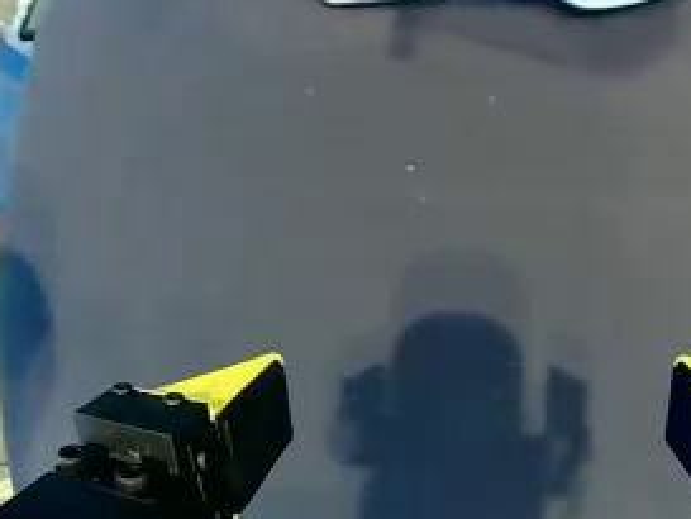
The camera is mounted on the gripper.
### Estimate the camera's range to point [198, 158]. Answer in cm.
31.4 cm

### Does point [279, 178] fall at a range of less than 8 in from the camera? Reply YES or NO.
NO

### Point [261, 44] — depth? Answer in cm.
31.1 cm

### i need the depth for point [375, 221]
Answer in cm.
28.7 cm

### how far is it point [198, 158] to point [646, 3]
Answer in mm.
293 mm

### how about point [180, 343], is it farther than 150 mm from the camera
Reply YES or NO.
YES

